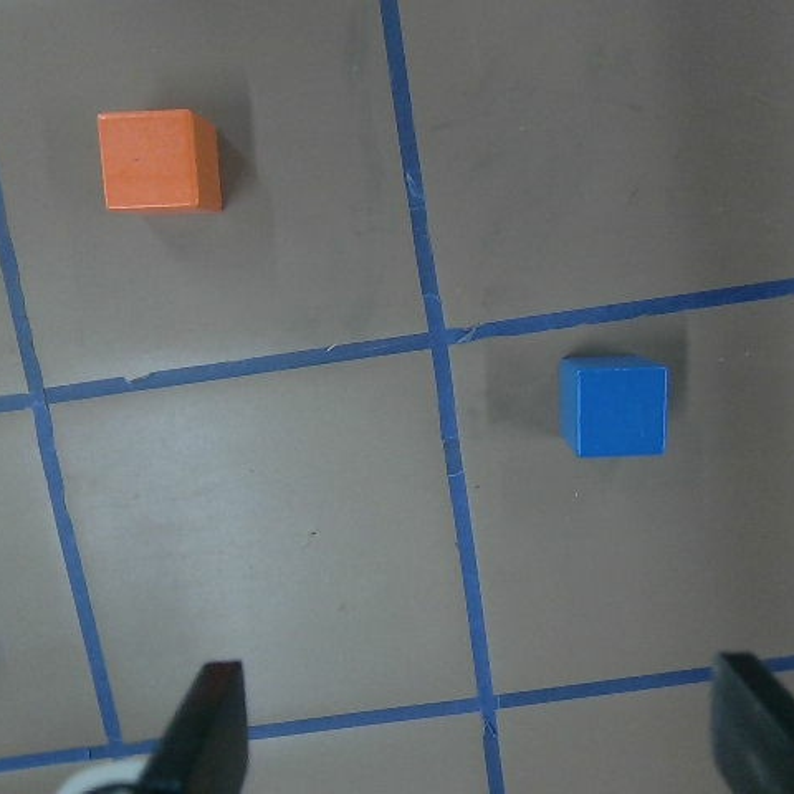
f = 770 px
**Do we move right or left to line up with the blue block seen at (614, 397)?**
right

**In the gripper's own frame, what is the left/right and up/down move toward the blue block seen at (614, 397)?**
right: 3.7 in and up: 1.1 in

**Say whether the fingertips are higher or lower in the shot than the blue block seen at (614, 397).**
lower

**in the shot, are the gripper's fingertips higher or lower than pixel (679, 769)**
higher

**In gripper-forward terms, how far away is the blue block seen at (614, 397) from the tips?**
~10.2 in

